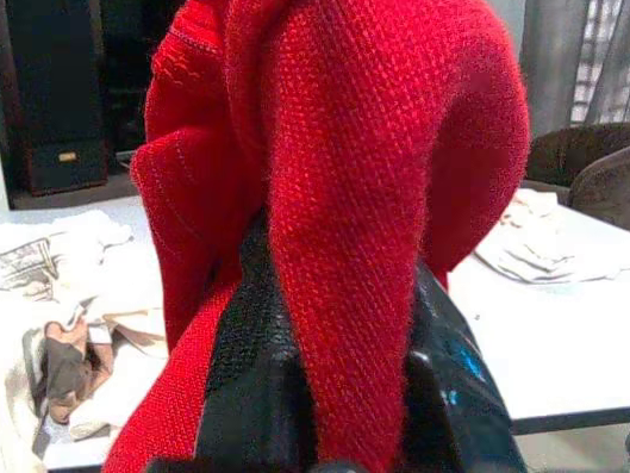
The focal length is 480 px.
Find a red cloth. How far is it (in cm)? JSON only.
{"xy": [336, 86], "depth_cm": 5.3}
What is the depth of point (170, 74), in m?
0.090
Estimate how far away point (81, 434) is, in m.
0.365
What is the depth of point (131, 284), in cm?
46.5
